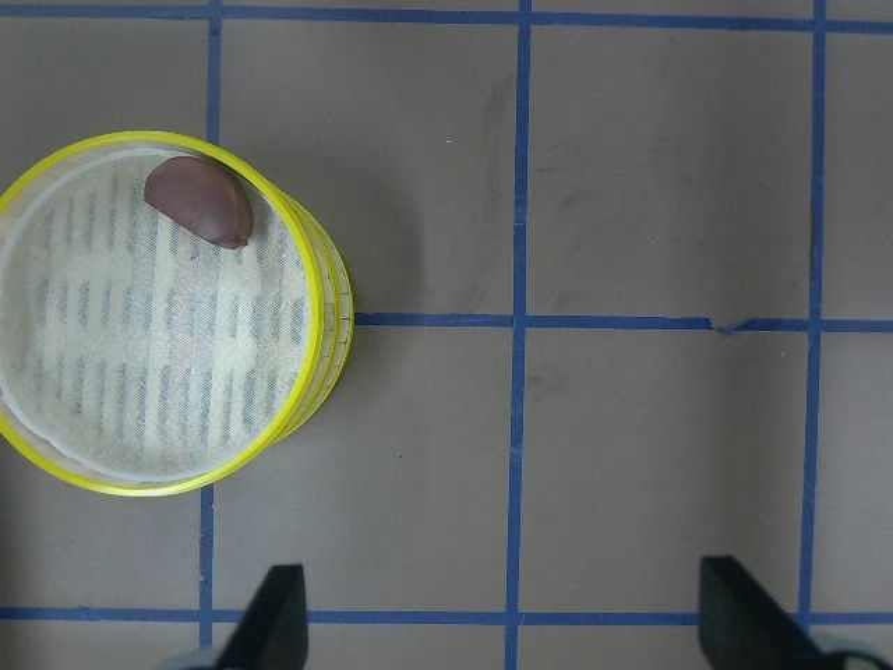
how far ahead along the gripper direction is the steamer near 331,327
Still 0.271 meters.
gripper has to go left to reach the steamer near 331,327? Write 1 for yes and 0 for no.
1
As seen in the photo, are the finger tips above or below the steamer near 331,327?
The finger tips appear below the steamer near 331,327 in the photo.
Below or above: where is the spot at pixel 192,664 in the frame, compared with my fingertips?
In the frame, the spot at pixel 192,664 is below the fingertips.
